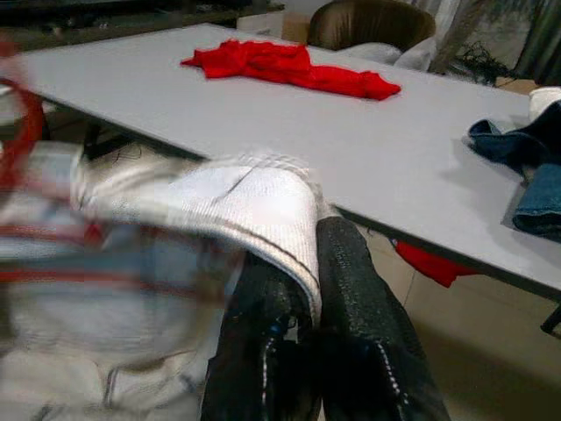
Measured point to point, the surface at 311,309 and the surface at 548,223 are 36.7 cm apart.
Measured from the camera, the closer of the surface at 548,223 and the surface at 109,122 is the surface at 548,223.
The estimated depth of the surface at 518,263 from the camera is 32.1 cm.
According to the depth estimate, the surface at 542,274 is 31.3 cm from the camera.
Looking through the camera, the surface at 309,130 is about 51.2 cm away.
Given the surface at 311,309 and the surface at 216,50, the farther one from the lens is the surface at 216,50.
